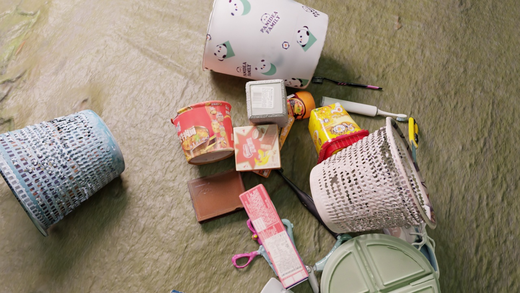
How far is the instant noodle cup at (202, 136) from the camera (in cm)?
82.7
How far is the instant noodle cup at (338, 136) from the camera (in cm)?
86.5
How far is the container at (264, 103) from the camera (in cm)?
79.4
